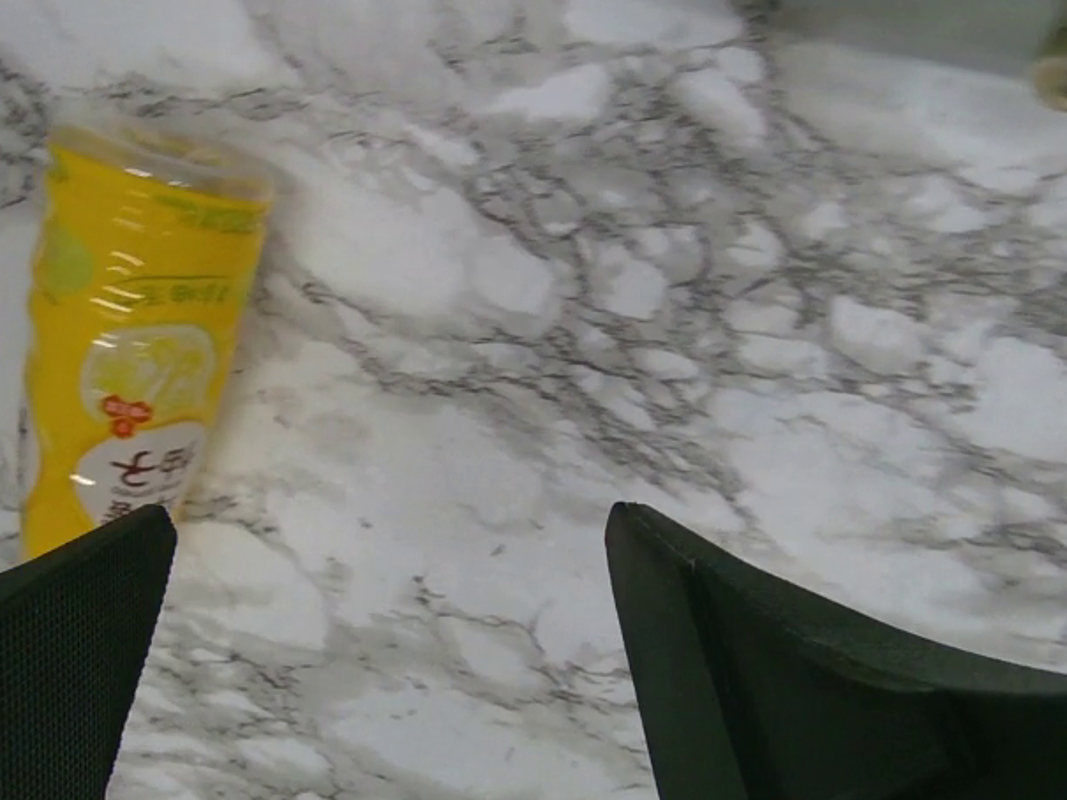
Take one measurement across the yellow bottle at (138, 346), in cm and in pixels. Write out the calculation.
Real size: about 6.0 cm
Endpoints: (34, 332), (232, 359)
Size in the image = sqrt((232 - 34)^2 + (359 - 332)^2) = 200 px
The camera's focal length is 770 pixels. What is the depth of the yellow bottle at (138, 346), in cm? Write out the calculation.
Depth = focal length * real size / size in the image = 770 * 6.0 / 200 = 23.1 cm
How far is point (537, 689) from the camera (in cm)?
33.6
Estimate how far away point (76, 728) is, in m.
0.107
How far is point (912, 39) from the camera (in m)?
0.249
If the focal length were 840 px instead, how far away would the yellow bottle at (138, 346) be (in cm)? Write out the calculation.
Depth = focal length * real size / size in the image = 840 * 6.0 / 200 = 25.2 cm
